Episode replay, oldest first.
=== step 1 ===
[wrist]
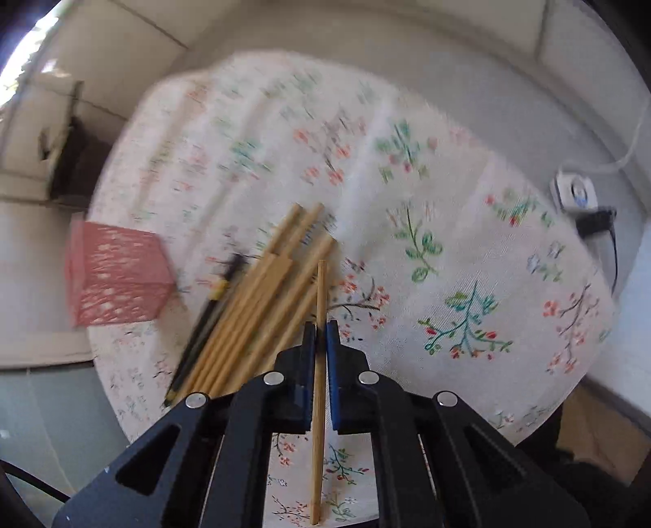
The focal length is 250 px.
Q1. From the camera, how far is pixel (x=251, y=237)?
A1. Pixel (x=251, y=237) has a depth from the camera of 0.176 meters.

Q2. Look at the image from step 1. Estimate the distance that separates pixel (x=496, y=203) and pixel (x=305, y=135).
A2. Measured point to point, pixel (x=496, y=203) and pixel (x=305, y=135) are 0.136 meters apart.

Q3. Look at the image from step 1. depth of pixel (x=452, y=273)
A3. From the lens, pixel (x=452, y=273) is about 0.126 meters away.

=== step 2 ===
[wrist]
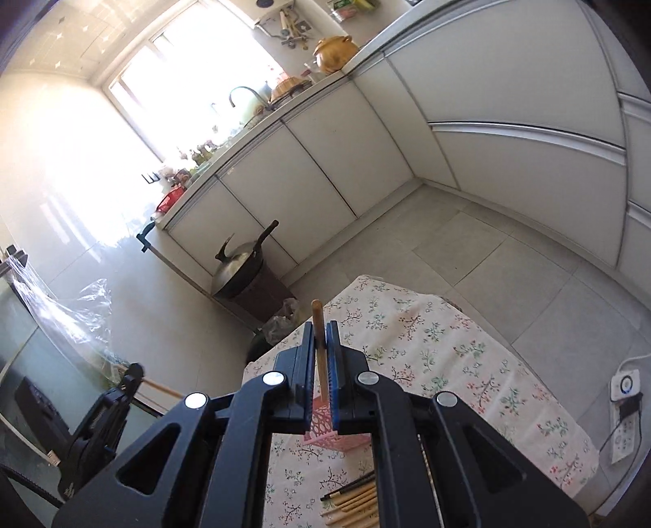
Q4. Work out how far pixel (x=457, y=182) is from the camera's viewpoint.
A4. Measured from the camera, pixel (x=457, y=182) is 0.879 meters away.

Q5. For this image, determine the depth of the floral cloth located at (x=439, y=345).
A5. The floral cloth located at (x=439, y=345) has a depth from the camera of 0.380 meters.

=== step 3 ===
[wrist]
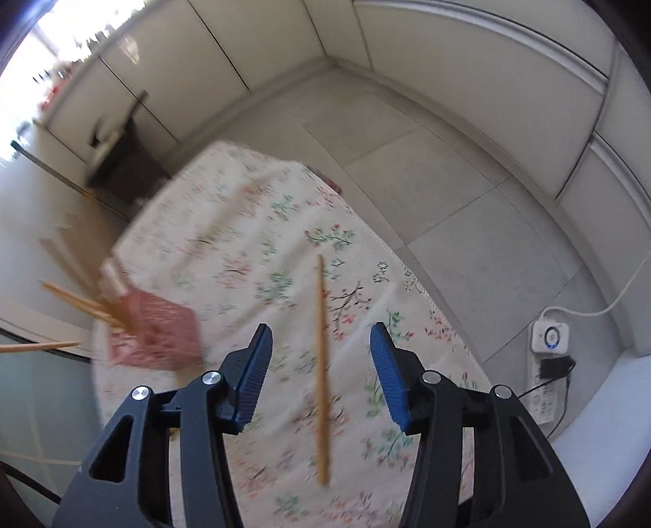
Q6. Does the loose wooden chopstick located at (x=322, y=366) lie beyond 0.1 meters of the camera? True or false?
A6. True.

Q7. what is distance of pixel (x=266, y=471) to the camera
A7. The depth of pixel (x=266, y=471) is 0.196 meters.

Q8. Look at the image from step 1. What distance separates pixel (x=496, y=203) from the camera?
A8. The estimated depth of pixel (x=496, y=203) from the camera is 0.116 meters.

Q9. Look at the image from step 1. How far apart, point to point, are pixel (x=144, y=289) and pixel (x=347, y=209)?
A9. The vector from pixel (x=144, y=289) to pixel (x=347, y=209) has a length of 0.179 meters.

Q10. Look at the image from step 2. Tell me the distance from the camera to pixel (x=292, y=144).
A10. Pixel (x=292, y=144) lies at roughly 1.058 meters from the camera.

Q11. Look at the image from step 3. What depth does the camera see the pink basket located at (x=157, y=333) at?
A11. The camera depth at the pink basket located at (x=157, y=333) is 0.214 meters.

